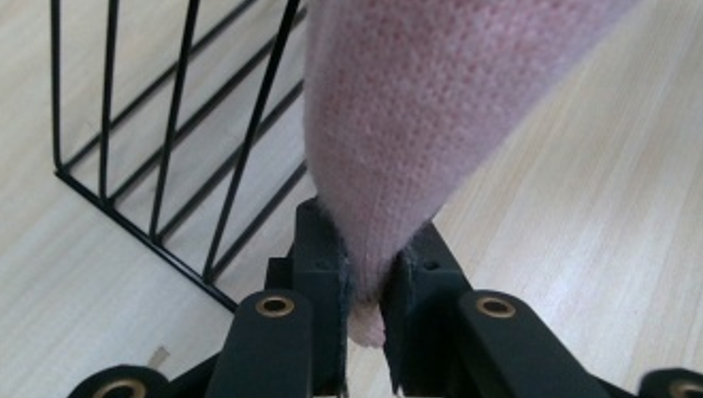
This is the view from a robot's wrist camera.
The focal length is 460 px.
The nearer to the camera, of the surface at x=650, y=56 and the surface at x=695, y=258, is the surface at x=695, y=258.
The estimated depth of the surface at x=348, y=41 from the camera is 2.6 inches.
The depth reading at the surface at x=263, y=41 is 10.9 inches.
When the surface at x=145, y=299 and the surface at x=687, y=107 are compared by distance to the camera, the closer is the surface at x=145, y=299.
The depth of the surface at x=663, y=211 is 10.6 inches.
